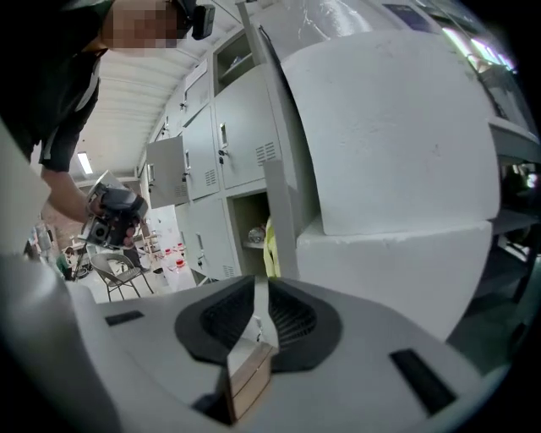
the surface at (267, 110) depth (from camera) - 35.3 cm
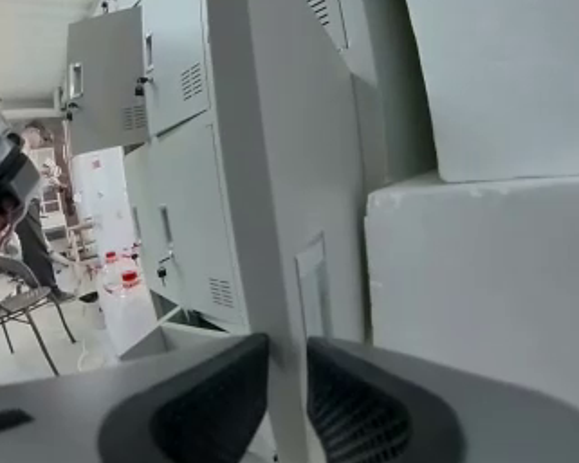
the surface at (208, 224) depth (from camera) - 56.7 cm
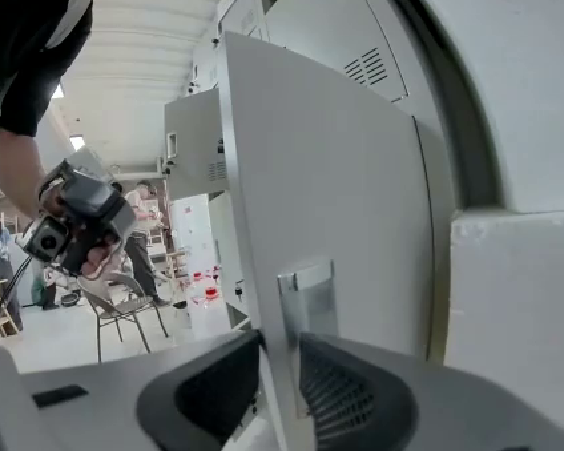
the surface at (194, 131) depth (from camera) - 71.8 cm
